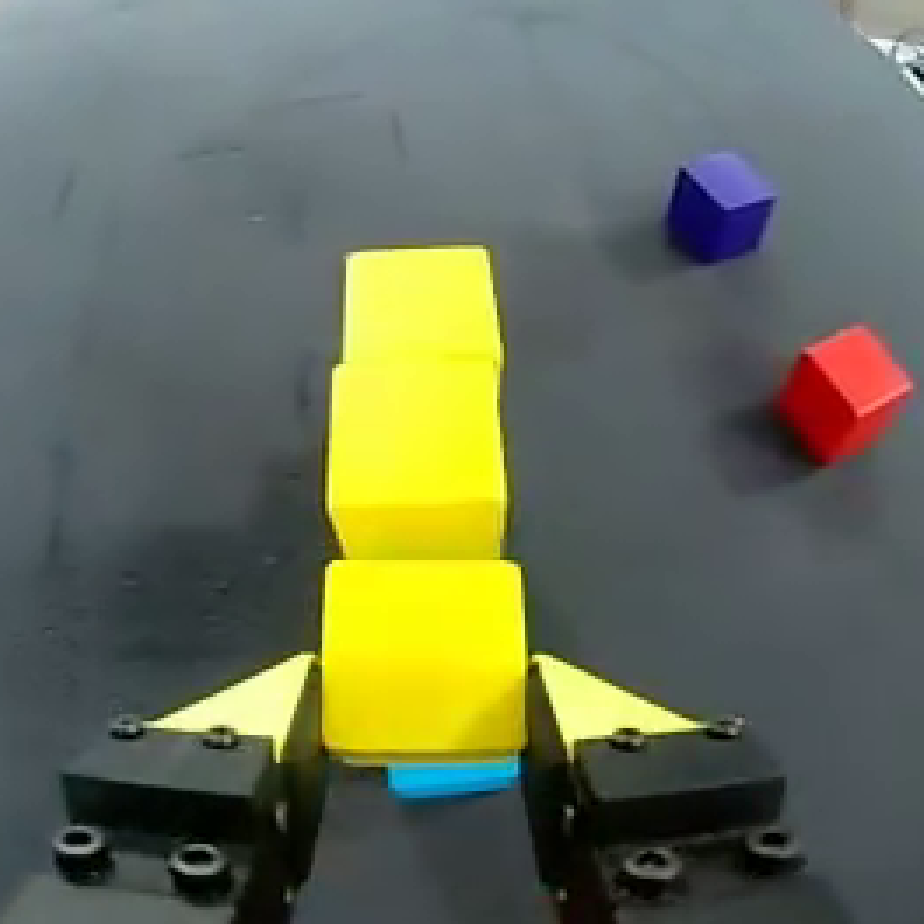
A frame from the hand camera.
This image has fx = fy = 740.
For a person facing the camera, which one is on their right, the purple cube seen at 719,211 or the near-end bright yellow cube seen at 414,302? The near-end bright yellow cube.
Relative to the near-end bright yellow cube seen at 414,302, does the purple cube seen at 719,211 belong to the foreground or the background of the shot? The background.
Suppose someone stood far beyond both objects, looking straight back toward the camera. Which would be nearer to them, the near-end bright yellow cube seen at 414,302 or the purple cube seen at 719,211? The purple cube.
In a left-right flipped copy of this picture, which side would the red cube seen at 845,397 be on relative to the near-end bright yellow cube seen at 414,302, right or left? Left.
